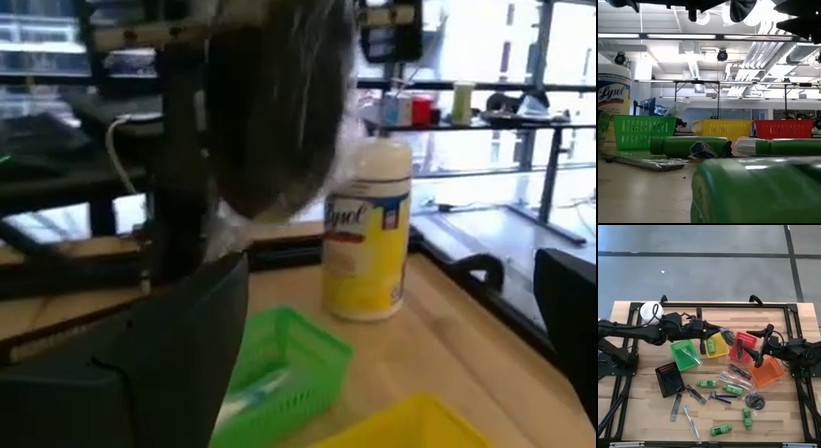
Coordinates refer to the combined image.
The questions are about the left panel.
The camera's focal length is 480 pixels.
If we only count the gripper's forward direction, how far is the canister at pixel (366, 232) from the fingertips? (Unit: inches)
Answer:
15.5 in.
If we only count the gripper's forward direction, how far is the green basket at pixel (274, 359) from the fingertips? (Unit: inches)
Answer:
12.0 in.
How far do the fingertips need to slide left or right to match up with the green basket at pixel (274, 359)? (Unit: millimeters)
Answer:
97 mm to the left.
